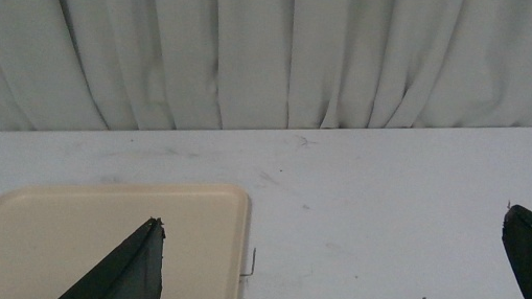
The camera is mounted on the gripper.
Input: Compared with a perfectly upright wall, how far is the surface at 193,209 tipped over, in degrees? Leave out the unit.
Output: 90
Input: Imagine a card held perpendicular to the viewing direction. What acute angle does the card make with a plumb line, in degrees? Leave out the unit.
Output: 34
